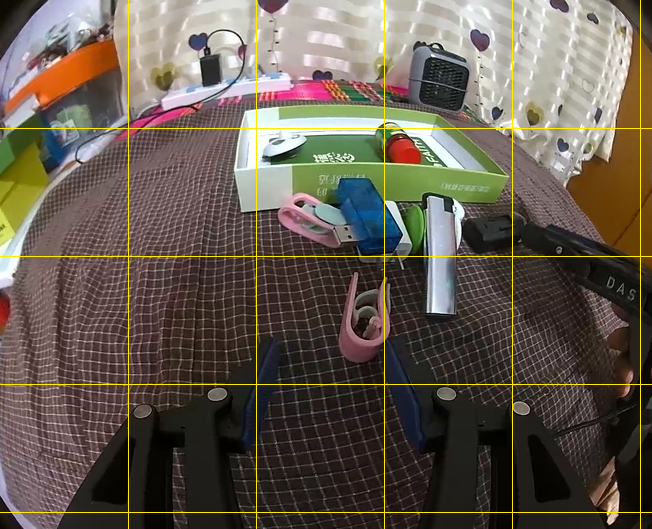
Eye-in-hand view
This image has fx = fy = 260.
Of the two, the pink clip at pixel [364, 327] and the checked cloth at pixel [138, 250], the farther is the checked cloth.
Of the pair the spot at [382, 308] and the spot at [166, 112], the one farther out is the spot at [166, 112].
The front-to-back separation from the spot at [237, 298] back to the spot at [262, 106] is 18.6 centimetres.
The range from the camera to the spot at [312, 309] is 14.1 centimetres.
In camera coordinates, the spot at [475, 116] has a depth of 47.5 centimetres.
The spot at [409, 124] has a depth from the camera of 29.0 centimetres.
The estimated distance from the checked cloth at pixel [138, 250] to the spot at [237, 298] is 9.4 centimetres.
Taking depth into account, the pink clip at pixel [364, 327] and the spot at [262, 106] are 35.1 centimetres apart.
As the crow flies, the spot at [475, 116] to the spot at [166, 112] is 66.2 centimetres.
